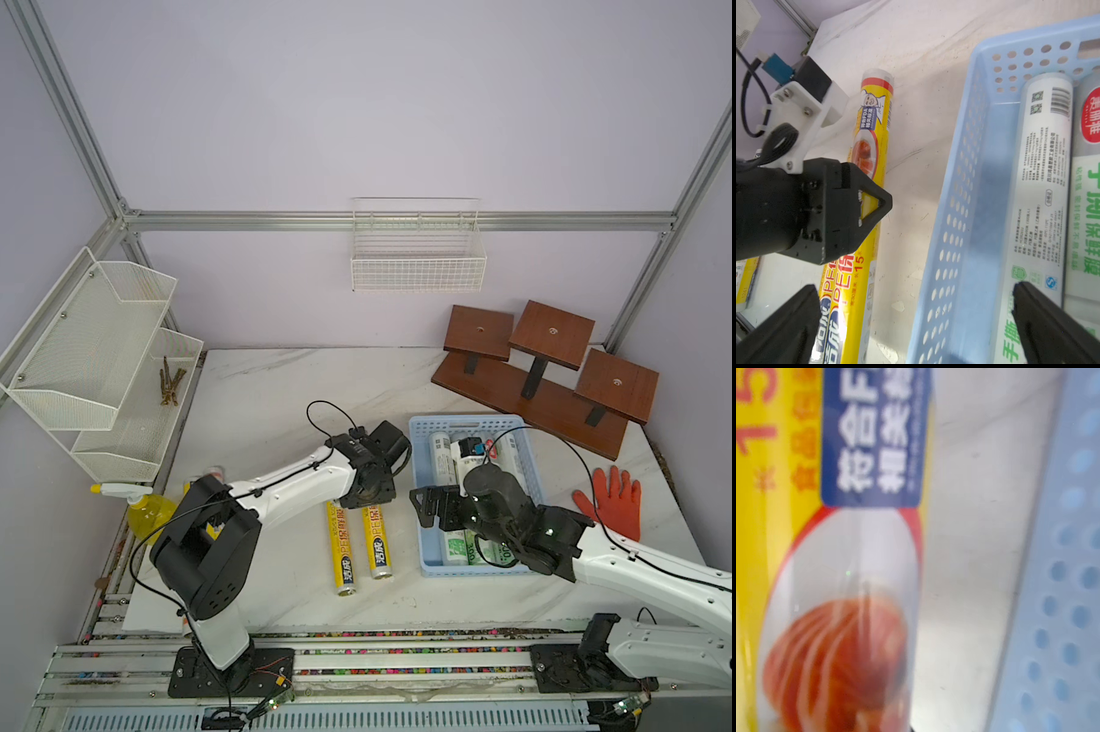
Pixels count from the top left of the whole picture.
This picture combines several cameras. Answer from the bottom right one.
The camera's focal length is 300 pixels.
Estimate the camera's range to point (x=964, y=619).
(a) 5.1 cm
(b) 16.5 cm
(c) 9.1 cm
b
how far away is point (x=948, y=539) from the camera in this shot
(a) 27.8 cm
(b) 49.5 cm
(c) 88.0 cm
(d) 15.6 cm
d
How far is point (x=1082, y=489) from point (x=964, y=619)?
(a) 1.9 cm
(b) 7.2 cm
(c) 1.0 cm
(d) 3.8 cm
b
